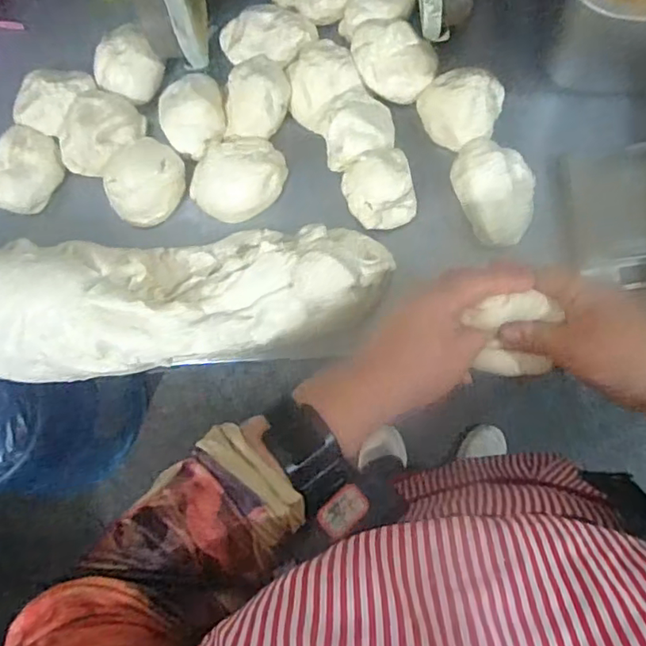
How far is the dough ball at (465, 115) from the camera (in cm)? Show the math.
Edges: (415, 105), (503, 105)
Real span ≈ 7.6 cm
Span in the image = 503 − 415 = 88 px
Focal length ≈ 580 px
Depth = focal length × real span ÷ span in the image = 580 × 7.6 ÷ 88 = 50.1 cm
